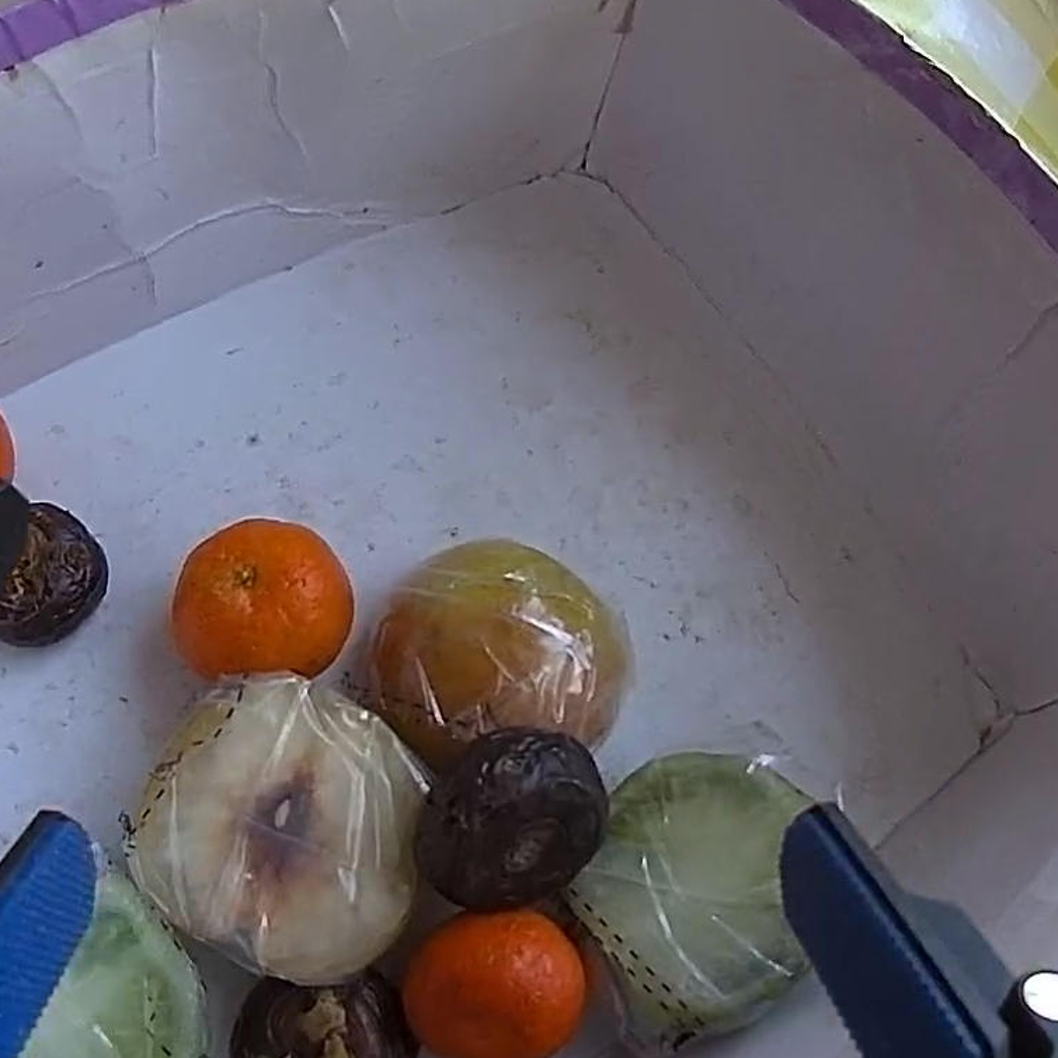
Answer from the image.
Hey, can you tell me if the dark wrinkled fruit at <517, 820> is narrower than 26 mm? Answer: no
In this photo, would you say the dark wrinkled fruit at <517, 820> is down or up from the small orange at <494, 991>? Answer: up
